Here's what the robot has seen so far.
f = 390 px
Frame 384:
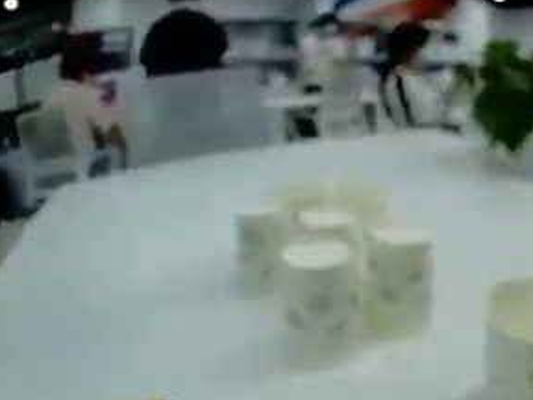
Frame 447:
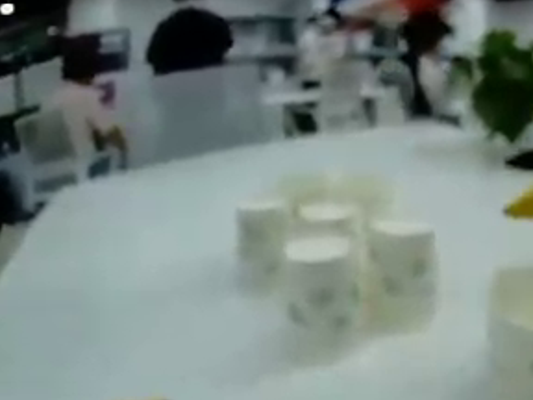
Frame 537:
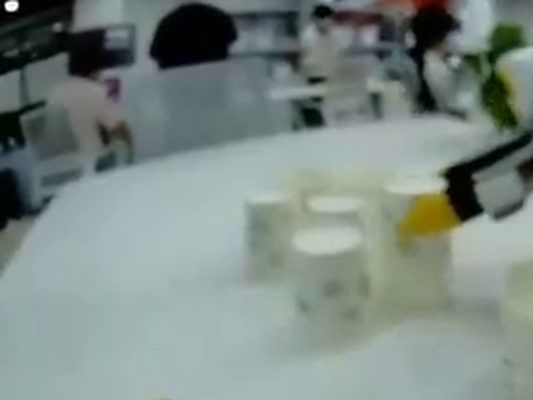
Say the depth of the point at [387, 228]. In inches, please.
~11.6 in
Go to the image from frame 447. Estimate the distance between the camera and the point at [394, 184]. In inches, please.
~26.6 in
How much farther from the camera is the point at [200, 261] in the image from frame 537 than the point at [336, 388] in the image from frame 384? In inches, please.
8.2 in
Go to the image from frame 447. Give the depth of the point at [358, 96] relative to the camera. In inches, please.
~118.6 in
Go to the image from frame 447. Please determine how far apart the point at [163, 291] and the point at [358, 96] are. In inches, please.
~112.8 in
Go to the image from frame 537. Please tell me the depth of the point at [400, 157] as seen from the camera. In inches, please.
~31.7 in
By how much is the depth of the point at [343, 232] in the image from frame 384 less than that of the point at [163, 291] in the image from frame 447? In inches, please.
3.6 in
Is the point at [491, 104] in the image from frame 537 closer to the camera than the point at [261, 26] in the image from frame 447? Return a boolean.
true
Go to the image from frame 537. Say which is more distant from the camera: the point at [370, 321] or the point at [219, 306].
the point at [219, 306]
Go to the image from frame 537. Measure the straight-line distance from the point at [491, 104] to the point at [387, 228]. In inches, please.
~25.1 in
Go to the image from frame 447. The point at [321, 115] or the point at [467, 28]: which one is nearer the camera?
the point at [321, 115]
